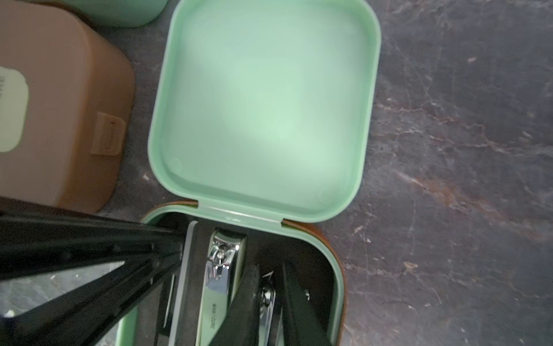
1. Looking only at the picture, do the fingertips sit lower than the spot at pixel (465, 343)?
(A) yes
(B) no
B
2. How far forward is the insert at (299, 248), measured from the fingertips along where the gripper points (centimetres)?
1.4 centimeters
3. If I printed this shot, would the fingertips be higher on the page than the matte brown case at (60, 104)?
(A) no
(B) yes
A
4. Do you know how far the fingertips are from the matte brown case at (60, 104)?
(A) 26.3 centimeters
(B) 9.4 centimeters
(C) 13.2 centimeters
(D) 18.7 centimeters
C
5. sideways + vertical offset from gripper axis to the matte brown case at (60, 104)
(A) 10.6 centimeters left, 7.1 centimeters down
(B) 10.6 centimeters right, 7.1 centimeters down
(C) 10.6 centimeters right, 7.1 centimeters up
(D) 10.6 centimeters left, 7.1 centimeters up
D
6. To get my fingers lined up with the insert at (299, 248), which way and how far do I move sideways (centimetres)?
1.4 centimeters right
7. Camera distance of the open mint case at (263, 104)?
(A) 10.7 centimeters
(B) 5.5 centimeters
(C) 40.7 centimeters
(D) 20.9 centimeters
A
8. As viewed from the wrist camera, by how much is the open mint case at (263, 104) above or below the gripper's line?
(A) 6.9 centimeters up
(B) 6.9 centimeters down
A
